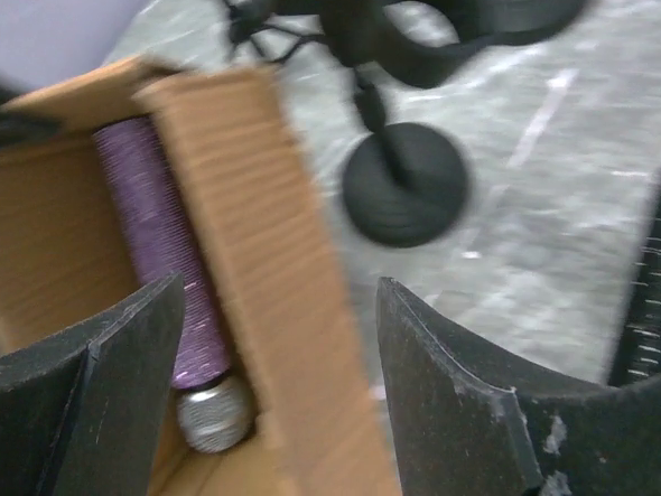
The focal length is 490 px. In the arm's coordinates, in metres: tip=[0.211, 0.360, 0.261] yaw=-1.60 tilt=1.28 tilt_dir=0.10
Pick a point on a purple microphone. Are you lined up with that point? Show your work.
Purple microphone: pixel (150, 216)
Spot straight below the gripper: (421, 366)
Offset right in the picture ≈ -0.137 m
Offset up in the picture ≈ 0.084 m
Picture right, in the arm's axes = (cos(yaw), sin(yaw)) = (cos(-1.60), sin(-1.60)) = (-0.029, -1.000)
Picture up, in the arm's axes = (-sin(yaw), cos(yaw)) = (1.000, -0.029)
Move = offset right · picture right + offset up · picture up = -0.137 · (-0.029, -1.000) + 0.084 · (1.000, -0.029) = (0.088, 0.135) m
Target = tip + move = (0.211, 0.360) + (0.088, 0.135) = (0.299, 0.495) m
Distance to move = √(0.088² + 0.135²) = 0.161 m
Lined up (within 0.02 m)? 0.161 ≥ 0.02, so no
